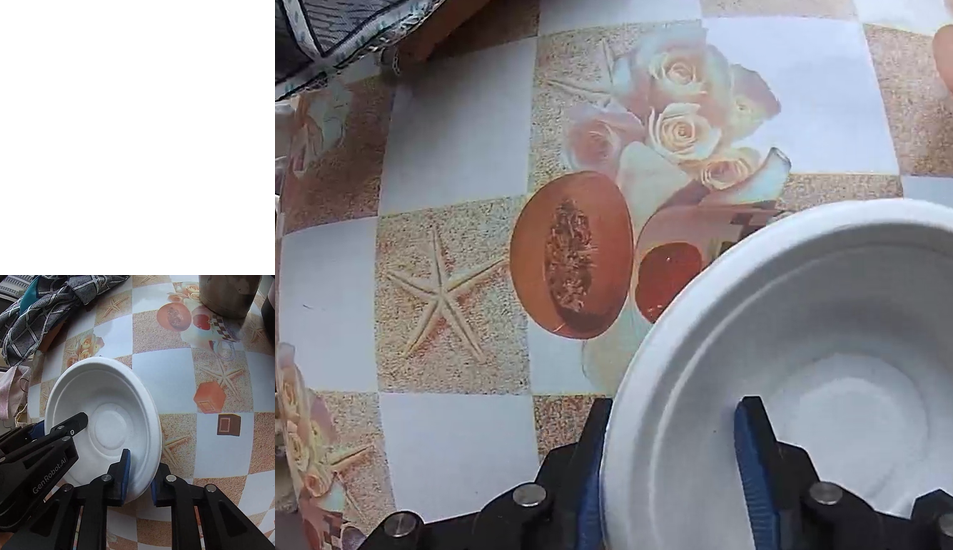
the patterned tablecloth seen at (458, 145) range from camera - 15.2 cm.
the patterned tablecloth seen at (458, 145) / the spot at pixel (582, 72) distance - 5.2 cm.
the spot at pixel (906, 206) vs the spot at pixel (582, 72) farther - The spot at pixel (582, 72).
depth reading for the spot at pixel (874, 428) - 11.1 cm.
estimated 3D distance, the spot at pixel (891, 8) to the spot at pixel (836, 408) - 15.9 cm.
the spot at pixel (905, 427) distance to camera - 10.8 cm.
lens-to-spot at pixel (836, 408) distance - 11.4 cm.
